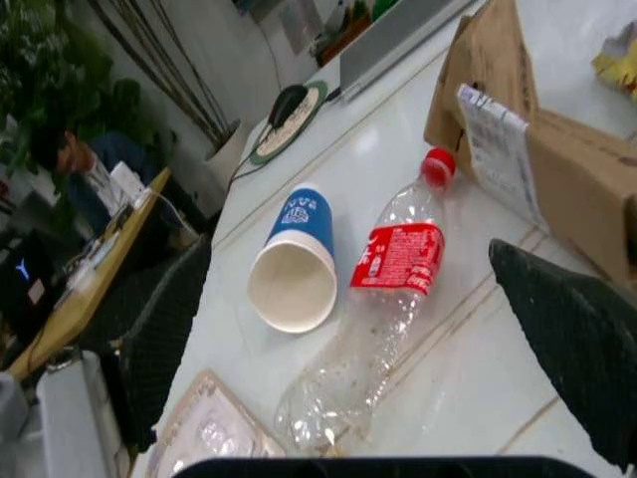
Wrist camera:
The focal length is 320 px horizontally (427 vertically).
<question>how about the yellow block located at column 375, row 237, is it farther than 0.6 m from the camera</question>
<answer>This image doesn't seem to have a yellow block in it.</answer>
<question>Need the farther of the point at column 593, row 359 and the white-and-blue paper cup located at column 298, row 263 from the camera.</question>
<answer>The white-and-blue paper cup located at column 298, row 263</answer>
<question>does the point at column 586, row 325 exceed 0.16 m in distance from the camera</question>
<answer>No</answer>
